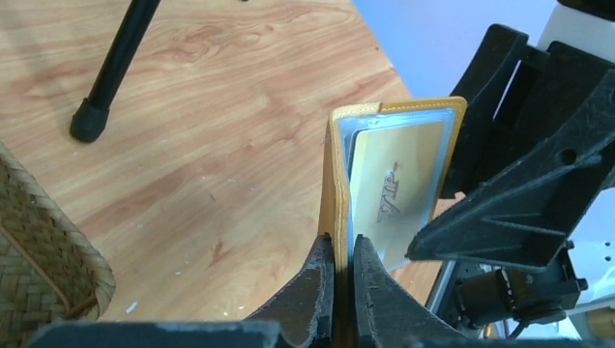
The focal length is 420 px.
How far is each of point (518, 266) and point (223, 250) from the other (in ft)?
0.696

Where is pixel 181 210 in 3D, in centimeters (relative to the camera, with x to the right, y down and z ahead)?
(-9.2, 2.7, 31.7)

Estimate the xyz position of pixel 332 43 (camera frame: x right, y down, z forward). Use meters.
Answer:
(0.036, -0.184, 0.597)

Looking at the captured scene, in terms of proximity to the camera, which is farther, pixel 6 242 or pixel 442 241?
pixel 6 242

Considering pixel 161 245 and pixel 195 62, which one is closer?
pixel 161 245

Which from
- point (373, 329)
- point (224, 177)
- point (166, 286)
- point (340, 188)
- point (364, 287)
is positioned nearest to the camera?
point (373, 329)

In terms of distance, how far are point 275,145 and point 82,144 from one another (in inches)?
6.84

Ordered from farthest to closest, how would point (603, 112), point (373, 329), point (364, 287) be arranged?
point (603, 112), point (364, 287), point (373, 329)

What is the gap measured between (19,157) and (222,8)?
0.879 feet

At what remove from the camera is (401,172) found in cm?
19.9

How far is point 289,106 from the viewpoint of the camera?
462 mm

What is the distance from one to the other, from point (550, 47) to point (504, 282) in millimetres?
352

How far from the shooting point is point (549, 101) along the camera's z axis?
0.663ft

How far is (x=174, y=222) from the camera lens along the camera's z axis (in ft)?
1.016

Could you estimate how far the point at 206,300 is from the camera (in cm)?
29.9

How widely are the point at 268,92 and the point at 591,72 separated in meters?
0.317

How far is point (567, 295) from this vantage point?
409 millimetres

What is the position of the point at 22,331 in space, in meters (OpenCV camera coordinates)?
(-0.145, 0.081, 0.223)

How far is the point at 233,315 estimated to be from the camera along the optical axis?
0.307 metres

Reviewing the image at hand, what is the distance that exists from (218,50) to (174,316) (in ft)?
0.847

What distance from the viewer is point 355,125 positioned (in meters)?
0.172

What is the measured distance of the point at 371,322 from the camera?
2.94 inches

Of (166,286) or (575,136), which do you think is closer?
(575,136)
